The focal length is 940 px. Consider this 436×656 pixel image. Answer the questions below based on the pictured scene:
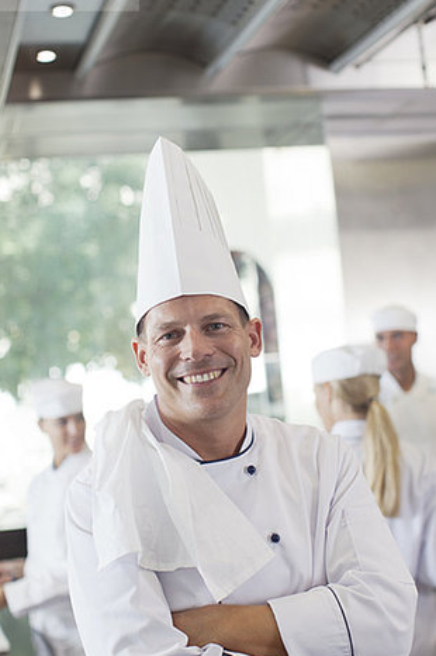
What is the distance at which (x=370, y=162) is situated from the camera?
9.28 feet

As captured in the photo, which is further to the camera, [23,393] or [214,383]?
[23,393]

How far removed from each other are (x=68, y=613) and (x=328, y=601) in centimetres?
125

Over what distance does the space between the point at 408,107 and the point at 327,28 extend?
19.7 inches

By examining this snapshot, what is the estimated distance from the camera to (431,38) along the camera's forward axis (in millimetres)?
2776

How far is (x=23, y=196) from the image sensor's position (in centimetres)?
313

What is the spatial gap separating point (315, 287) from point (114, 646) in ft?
6.16

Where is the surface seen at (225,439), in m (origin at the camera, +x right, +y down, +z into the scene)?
(0.01, 0.15, 1.22)

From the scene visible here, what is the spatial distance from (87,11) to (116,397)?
1.26 metres

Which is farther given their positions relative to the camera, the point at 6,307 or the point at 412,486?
the point at 6,307

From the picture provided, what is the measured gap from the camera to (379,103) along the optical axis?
2.80m

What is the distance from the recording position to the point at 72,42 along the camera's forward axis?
2.34 meters

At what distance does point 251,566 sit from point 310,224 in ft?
6.06

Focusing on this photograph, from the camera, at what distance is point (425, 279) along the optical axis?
110 inches

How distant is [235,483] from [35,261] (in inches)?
81.5

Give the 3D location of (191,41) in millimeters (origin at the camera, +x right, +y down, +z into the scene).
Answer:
(-67, -741, 2434)

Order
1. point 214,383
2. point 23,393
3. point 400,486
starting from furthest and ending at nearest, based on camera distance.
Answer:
point 23,393
point 400,486
point 214,383

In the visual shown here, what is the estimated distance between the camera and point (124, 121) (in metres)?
2.78

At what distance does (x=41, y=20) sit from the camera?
2208 millimetres

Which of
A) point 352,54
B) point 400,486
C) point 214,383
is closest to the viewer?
point 214,383

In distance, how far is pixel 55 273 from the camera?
3174 millimetres

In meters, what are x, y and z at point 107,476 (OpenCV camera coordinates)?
(-0.14, 0.18, 1.16)

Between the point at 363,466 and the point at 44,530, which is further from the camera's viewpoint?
the point at 44,530
